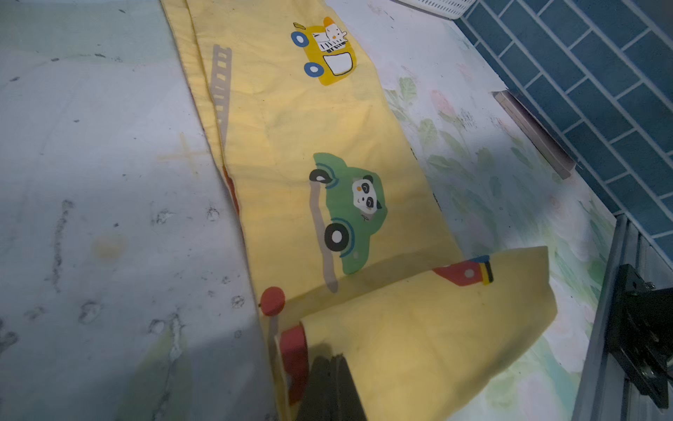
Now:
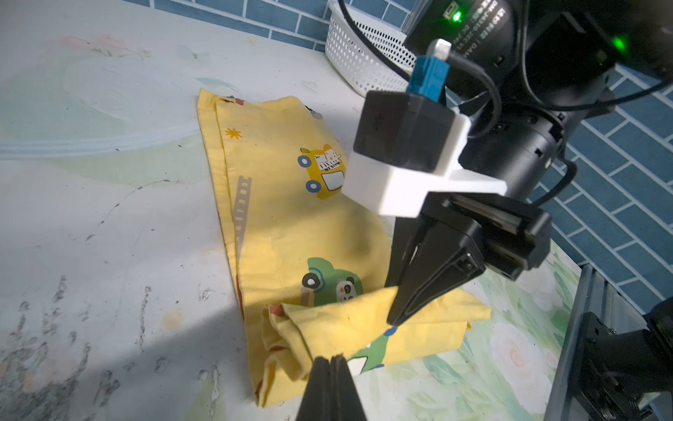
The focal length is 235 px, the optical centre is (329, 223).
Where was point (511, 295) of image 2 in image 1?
[548, 242]
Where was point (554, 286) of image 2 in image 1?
[591, 235]
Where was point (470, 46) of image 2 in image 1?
out of view
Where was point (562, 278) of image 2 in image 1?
[598, 227]
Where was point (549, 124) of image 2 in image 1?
out of view
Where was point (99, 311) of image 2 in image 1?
out of view
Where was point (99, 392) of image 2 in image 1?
out of view
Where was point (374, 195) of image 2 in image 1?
moved
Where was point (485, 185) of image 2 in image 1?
out of view
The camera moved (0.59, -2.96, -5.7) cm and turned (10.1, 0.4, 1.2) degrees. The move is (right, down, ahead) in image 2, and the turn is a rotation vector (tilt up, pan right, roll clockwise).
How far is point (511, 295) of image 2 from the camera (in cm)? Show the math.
Match in image 1: (548, 242)
Lens distortion: small
Without the rotation = (548, 242) rotated by (-10.1, -0.4, -1.2) degrees = (552, 280)
Shift in x = 552 - 511 = 41 px
Pixels from centre = 552 - 329 = 223 px
Depth = (focal length * move right - pixels from centre * move ahead) / shift = (235 * 0.59 - 223 * (-5.7)) / 41 = (138.65 - (-1271.1)) / 41 = 1409.75 / 41 = 34.4 cm
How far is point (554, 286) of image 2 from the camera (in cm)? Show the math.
Match in image 1: (591, 235)
Lens distortion: small
Without the rotation = (591, 235) rotated by (-10.1, -0.4, -1.2) degrees = (594, 271)
Shift in x = 594 - 554 = 40 px
Pixels from centre = 594 - 329 = 265 px
Depth = (focal length * move right - pixels from centre * move ahead) / shift = (235 * 0.59 - 265 * (-5.7)) / 40 = (138.65 - (-1510.5)) / 40 = 1649.15 / 40 = 41.2 cm
